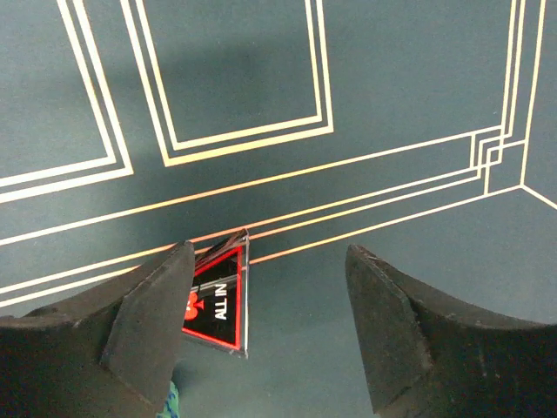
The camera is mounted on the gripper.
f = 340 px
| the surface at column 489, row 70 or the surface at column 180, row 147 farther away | The surface at column 489, row 70 |
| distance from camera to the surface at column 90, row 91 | 13.0 centimetres |
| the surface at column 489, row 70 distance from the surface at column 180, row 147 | 16.2 centimetres |
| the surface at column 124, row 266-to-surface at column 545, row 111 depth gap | 4.2 centimetres |
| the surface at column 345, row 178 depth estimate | 17.2 centimetres |
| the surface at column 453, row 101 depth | 17.6 centimetres |
